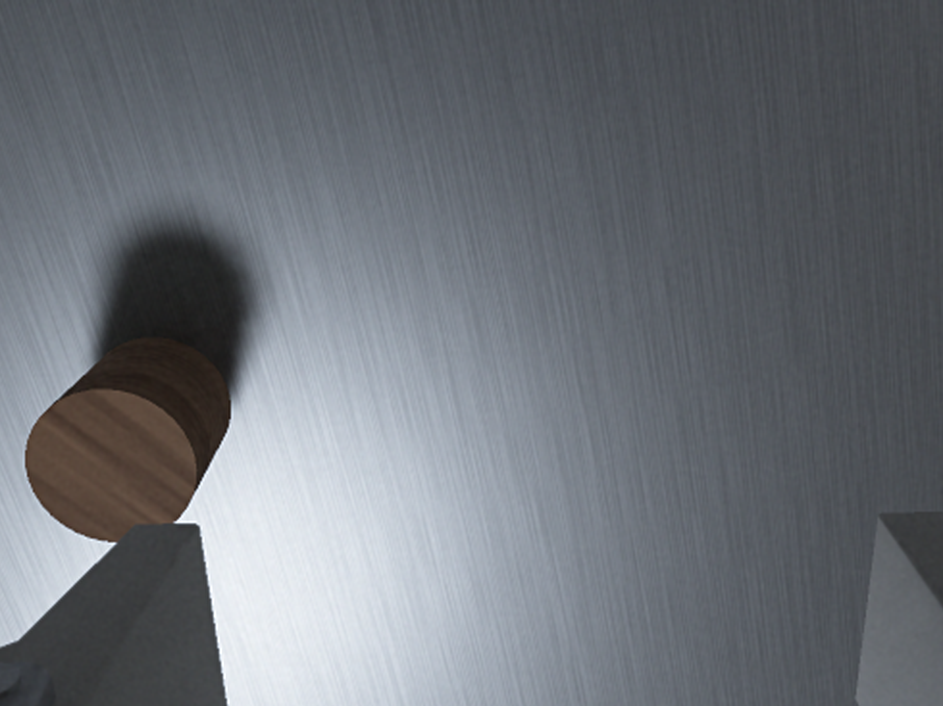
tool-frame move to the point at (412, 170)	left: 2.5 cm, then up: 2.9 cm, then forward: 12.5 cm
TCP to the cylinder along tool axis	8.2 cm
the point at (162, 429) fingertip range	10.7 cm
